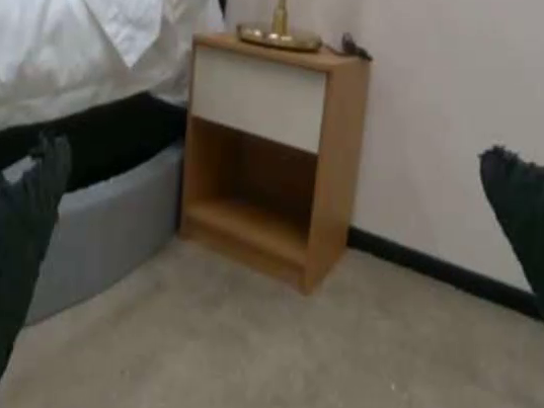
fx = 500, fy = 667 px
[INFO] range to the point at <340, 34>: 143.8 centimeters.
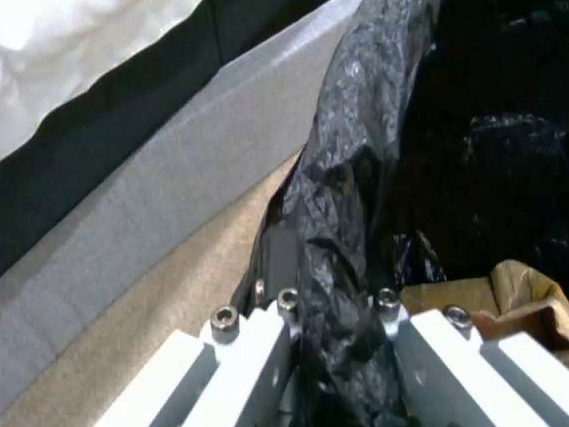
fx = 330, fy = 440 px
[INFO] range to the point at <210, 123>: 49.3 centimeters.
